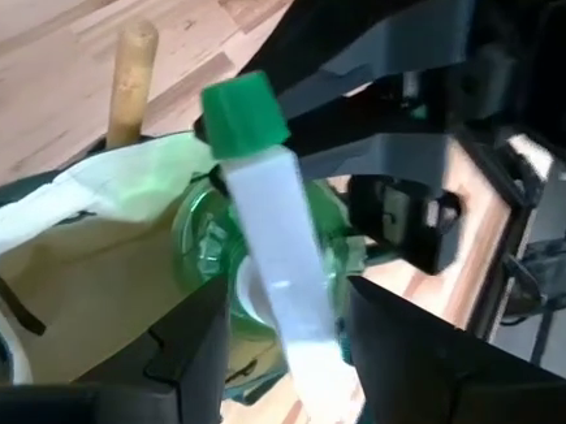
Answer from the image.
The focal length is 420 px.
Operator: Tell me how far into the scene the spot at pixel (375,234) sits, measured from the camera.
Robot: approximately 0.209m
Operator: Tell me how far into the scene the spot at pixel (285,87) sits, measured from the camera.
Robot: approximately 0.114m
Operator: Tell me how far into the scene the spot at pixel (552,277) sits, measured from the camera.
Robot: approximately 1.527m
